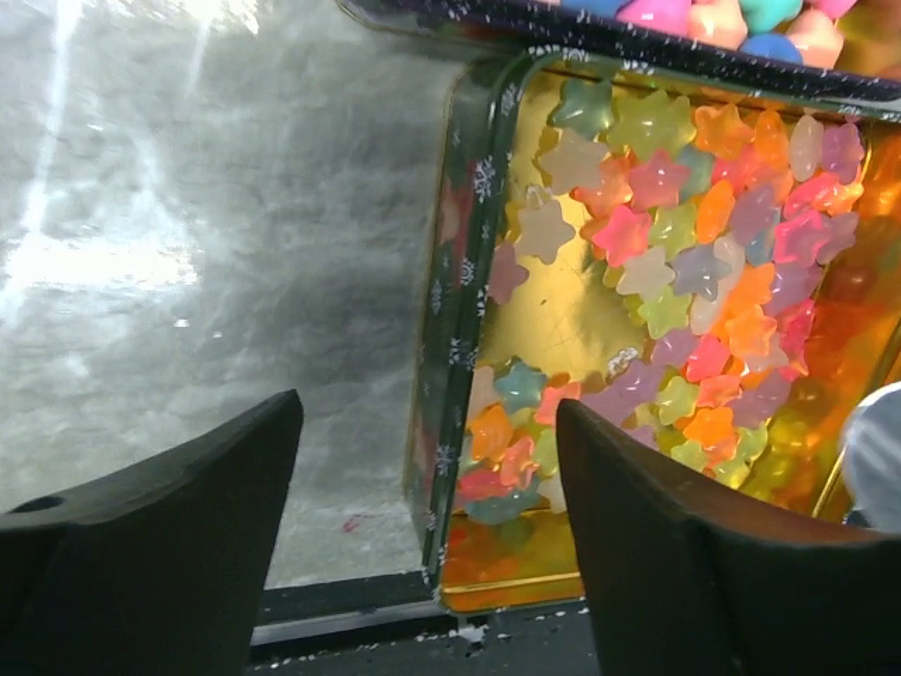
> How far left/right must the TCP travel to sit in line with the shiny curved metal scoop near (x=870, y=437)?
About 12.7 centimeters to the right.
